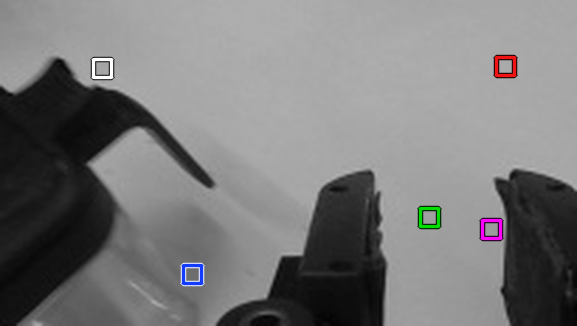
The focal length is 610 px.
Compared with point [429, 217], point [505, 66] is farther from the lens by 0.04 m.
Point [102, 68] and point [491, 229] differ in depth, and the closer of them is point [491, 229].
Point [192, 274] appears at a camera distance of 0.25 m.
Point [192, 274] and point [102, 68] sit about 0.14 m from each other.
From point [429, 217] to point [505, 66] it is 0.09 m.
